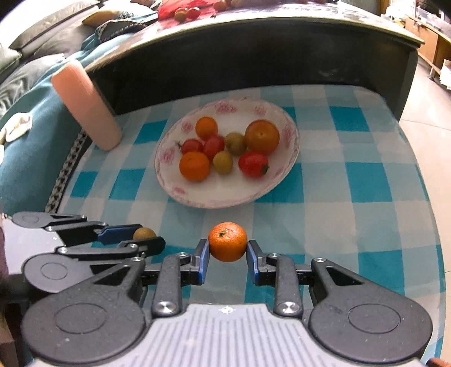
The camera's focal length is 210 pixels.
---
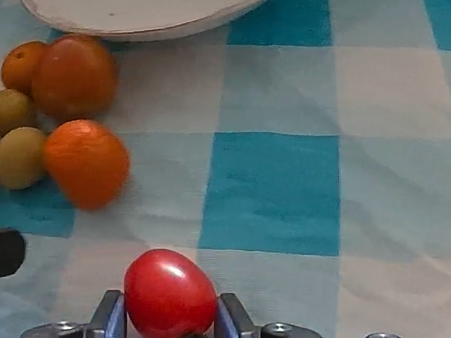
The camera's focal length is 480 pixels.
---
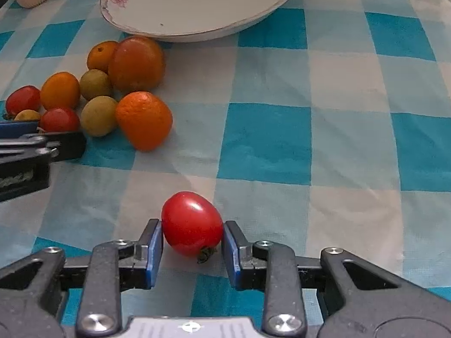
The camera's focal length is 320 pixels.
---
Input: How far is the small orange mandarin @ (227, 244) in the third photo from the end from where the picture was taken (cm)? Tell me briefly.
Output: Roughly 14 cm.
